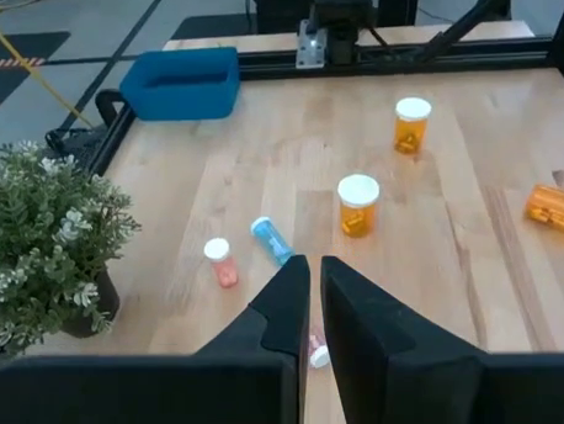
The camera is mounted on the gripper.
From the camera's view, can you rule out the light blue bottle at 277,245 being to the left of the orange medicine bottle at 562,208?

no

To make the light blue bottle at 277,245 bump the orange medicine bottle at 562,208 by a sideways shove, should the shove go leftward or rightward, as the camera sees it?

rightward

